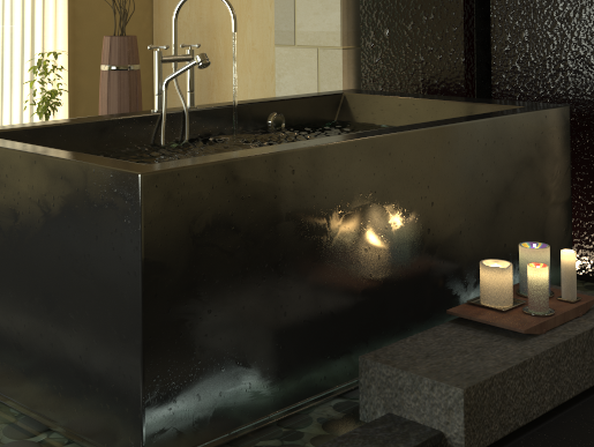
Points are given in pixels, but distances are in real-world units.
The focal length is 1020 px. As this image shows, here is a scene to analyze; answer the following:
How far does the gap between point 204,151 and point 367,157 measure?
0.71 meters

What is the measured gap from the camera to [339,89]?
5069 millimetres

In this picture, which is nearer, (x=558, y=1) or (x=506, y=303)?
(x=506, y=303)

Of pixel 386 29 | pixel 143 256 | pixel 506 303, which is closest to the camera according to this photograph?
pixel 143 256

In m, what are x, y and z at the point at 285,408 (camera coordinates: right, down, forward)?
(-0.04, 0.52, 2.95)

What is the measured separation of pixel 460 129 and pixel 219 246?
1.13m

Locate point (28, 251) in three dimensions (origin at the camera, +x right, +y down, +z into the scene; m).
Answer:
(-0.75, 0.08, 2.82)

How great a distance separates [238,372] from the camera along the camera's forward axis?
9.16 feet

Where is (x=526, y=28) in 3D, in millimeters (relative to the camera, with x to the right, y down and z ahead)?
(965, -823, 4354)

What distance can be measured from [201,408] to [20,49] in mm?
3592

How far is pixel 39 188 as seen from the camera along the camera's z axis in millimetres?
2745

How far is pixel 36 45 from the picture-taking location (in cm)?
575

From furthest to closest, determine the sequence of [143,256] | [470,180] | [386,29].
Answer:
1. [386,29]
2. [470,180]
3. [143,256]

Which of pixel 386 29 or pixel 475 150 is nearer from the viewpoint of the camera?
pixel 475 150

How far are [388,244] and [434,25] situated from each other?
5.77 feet

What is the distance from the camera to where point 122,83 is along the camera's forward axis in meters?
5.36

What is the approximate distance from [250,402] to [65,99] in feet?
11.8

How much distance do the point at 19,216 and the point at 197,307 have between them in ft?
1.98

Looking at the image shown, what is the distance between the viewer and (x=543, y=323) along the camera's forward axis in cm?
311

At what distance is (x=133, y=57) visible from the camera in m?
5.38

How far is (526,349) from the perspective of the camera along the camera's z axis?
2.99 metres

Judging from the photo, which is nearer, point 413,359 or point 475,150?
point 413,359

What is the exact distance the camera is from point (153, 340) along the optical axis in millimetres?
2555
